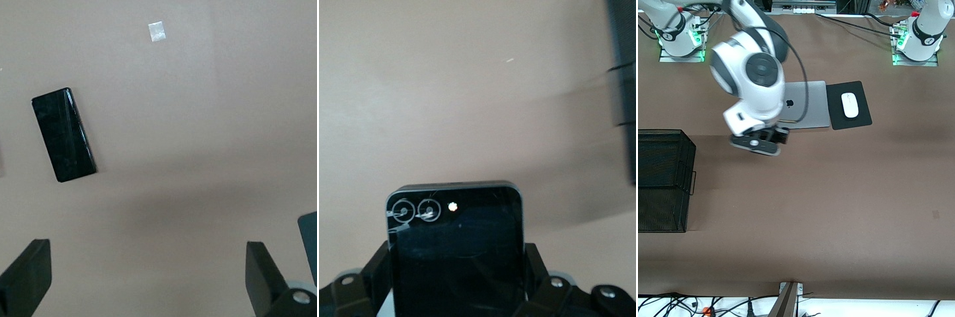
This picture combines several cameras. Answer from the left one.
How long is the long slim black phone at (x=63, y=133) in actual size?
The physical length of the long slim black phone at (x=63, y=133) comes to roughly 15.6 cm.
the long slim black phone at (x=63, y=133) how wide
The long slim black phone at (x=63, y=133) is roughly 7.5 cm across.
